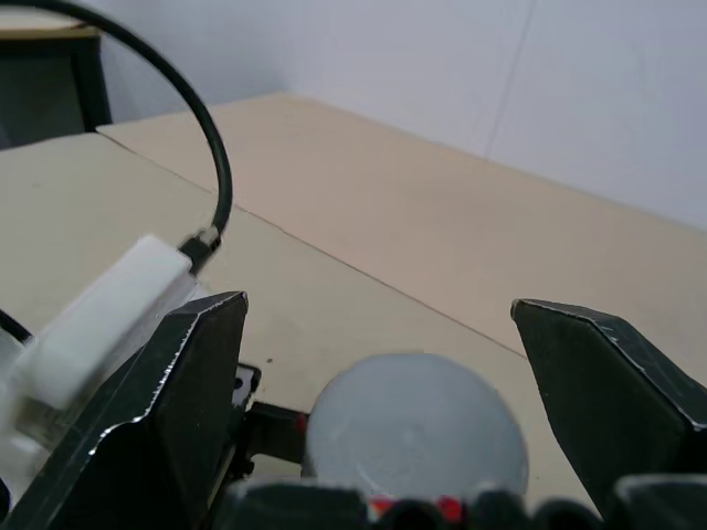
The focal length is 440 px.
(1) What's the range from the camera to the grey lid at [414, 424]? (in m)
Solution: roughly 0.11 meters
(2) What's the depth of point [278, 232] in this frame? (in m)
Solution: roughly 0.42 meters
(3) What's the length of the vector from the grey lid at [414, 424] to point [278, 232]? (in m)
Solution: roughly 0.33 meters
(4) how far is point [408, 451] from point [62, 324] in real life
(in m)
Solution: roughly 0.09 meters
